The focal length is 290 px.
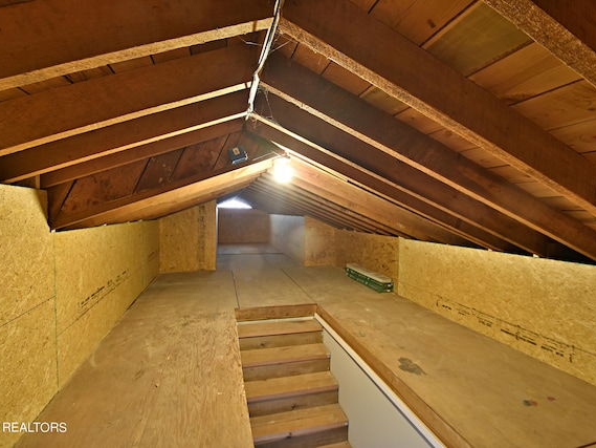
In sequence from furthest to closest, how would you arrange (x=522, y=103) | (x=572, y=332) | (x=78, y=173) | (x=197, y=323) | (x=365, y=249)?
(x=365, y=249)
(x=197, y=323)
(x=572, y=332)
(x=78, y=173)
(x=522, y=103)

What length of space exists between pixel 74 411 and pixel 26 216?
50.2 inches

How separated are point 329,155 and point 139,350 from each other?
242 cm

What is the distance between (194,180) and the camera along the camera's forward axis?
2.09m

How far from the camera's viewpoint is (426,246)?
3.63 metres

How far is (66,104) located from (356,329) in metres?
2.85

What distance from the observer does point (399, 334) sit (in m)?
2.89

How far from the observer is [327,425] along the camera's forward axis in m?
2.94

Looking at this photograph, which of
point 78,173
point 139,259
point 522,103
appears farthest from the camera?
point 139,259

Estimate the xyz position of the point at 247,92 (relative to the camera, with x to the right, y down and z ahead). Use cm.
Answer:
(-28, -73, 160)

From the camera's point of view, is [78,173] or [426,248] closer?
[78,173]

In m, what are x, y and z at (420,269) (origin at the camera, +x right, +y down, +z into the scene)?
(1.64, 0.60, 3.75)

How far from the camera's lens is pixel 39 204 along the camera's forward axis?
174cm

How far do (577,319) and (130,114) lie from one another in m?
3.13

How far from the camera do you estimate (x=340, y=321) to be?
319 cm

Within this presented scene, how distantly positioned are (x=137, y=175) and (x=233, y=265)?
454 centimetres

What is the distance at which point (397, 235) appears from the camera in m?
4.14

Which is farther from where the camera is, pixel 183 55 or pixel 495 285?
pixel 495 285

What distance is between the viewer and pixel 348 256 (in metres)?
6.06

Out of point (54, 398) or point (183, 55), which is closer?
point (183, 55)

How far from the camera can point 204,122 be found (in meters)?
1.58

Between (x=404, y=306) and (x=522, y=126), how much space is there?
302cm

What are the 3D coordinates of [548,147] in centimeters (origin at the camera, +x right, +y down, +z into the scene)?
(103, -31, 113)
